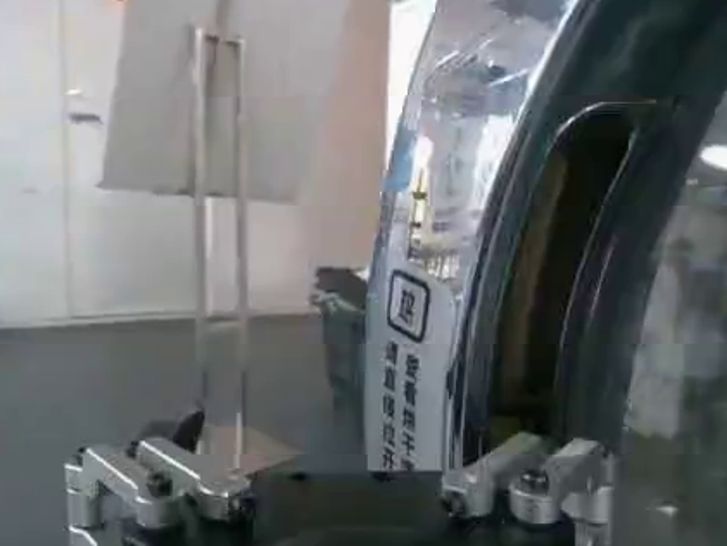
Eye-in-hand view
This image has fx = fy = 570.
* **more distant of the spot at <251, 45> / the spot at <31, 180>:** The spot at <31, 180>
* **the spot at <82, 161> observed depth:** 274cm
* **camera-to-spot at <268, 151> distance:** 153cm
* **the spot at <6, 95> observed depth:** 253cm
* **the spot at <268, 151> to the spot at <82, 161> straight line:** 171cm
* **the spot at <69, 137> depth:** 270cm
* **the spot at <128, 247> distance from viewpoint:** 292cm
